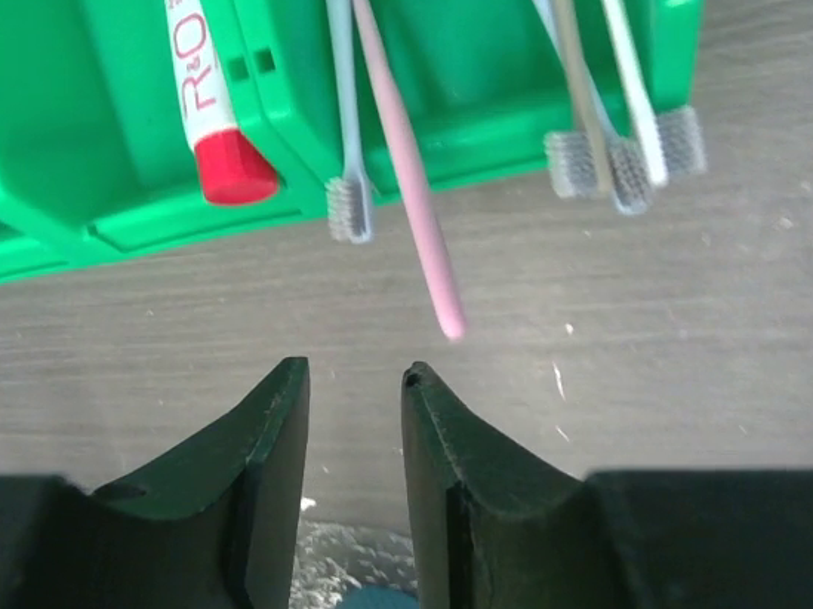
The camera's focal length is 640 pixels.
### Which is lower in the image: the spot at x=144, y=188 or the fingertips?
The fingertips

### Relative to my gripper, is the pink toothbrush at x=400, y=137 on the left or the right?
Right

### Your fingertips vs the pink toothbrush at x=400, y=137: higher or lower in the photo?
Lower

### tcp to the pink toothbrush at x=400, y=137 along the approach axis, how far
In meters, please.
Roughly 0.090 m

